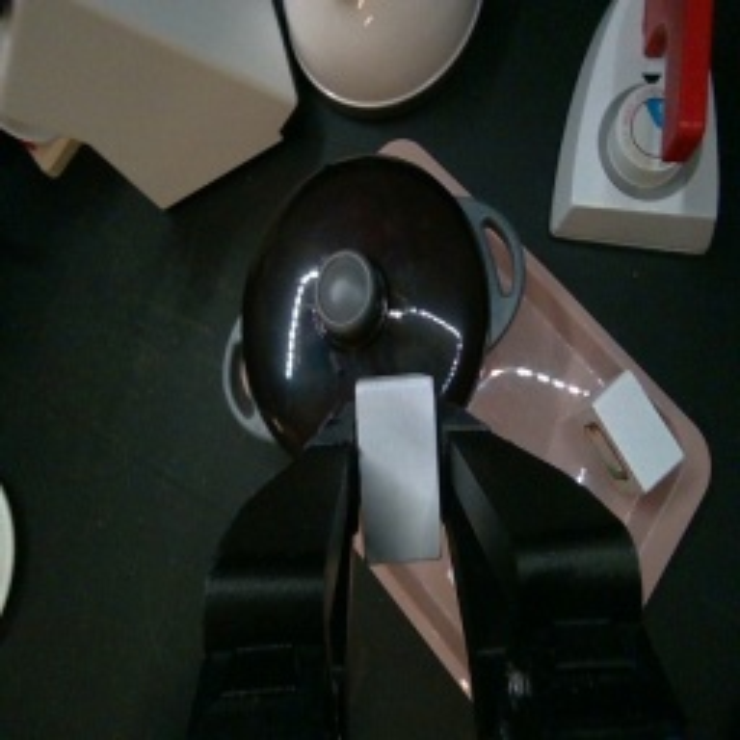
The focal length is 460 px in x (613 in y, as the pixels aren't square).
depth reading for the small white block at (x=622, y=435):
0.201 meters
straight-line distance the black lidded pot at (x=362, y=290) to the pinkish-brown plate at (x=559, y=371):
0.129 meters
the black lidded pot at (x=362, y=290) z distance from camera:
0.179 meters
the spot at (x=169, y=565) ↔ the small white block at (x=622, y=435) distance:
0.264 meters
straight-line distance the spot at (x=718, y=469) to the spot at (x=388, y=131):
0.233 meters
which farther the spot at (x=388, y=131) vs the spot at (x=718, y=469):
The spot at (x=388, y=131)
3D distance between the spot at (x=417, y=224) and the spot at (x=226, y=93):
0.137 meters
